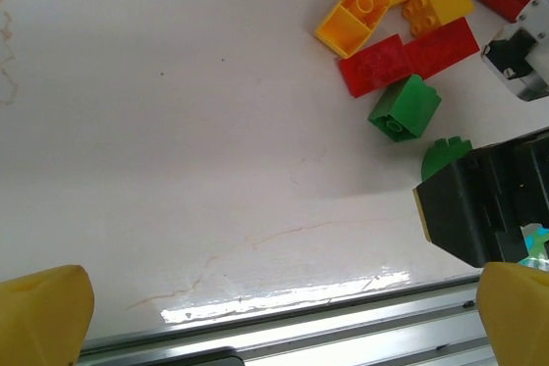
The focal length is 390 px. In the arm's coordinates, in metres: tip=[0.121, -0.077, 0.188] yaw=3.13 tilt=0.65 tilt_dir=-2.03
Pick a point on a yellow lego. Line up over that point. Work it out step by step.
Yellow lego: at (444, 3)
Going straight down, the gripper lands at: (202, 224)
Error right in the image ≈ 0.184 m
Error up in the image ≈ 0.166 m
Image right, in the arm's axes = (cos(yaw), sin(yaw)) = (cos(3.13), sin(3.13)) = (-1.000, 0.012)
Image up, in the arm's axes = (-sin(yaw), cos(yaw)) = (-0.012, -1.000)
Move = error right × image right + error up × image up = 0.184 × (-1.000, 0.012) + 0.166 × (-0.012, -1.000) = (-0.186, -0.164) m
Goal = tip + move = (0.121, -0.077) + (-0.186, -0.164) = (-0.065, -0.241) m
Length of the move = √((-0.186)² + (-0.164)²) = 0.248 m
Lined up already (within 0.02 m)? 0.248 ≥ 0.02, so no
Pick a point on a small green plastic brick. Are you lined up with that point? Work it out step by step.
Small green plastic brick: at (402, 114)
Going straight down, the gripper lands at: (202, 224)
Error right in the image ≈ 0.139 m
Error up in the image ≈ 0.076 m
Image right, in the arm's axes = (cos(yaw), sin(yaw)) = (cos(3.13), sin(3.13)) = (-1.000, 0.012)
Image up, in the arm's axes = (-sin(yaw), cos(yaw)) = (-0.012, -1.000)
Move = error right × image right + error up × image up = 0.139 × (-1.000, 0.012) + 0.076 × (-0.012, -1.000) = (-0.140, -0.074) m
Goal = tip + move = (0.121, -0.077) + (-0.140, -0.074) = (-0.019, -0.151) m
Length of the move = √((-0.140)² + (-0.074)²) = 0.158 m
Lined up (within 0.02 m)? 0.158 ≥ 0.02, so no
